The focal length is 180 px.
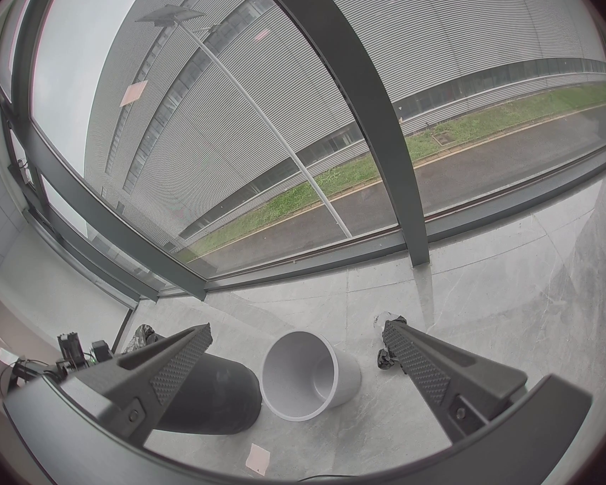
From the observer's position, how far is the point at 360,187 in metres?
0.563

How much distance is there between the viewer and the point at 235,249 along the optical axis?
3.064 feet

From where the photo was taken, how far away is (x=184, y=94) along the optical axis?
372 millimetres

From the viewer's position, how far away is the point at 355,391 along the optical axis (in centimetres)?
46.4

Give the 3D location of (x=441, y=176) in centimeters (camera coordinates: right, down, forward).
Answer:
(43.4, -20.1, 47.9)

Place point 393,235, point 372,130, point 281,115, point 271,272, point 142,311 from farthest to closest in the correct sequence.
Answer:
1. point 142,311
2. point 271,272
3. point 393,235
4. point 281,115
5. point 372,130

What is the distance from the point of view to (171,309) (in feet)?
5.262

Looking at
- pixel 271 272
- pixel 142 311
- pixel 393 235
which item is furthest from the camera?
pixel 142 311

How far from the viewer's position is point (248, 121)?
439 millimetres

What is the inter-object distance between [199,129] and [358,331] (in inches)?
33.11

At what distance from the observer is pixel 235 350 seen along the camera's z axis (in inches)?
32.65

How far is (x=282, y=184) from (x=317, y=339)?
480 millimetres

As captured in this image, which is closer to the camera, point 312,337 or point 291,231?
point 312,337

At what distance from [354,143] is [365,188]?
0.510 feet

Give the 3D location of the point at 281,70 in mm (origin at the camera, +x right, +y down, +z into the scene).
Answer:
(-47, -406, 332)

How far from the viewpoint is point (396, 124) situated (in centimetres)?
28.0

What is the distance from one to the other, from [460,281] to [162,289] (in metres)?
2.848

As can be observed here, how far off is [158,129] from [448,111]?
881 mm

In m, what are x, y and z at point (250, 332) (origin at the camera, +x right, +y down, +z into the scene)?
(-0.260, 0.453, 0.853)

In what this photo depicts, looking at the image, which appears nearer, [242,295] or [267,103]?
[267,103]

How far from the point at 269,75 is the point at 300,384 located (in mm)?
876

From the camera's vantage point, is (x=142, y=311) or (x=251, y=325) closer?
(x=251, y=325)

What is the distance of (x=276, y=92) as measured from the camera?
375 mm
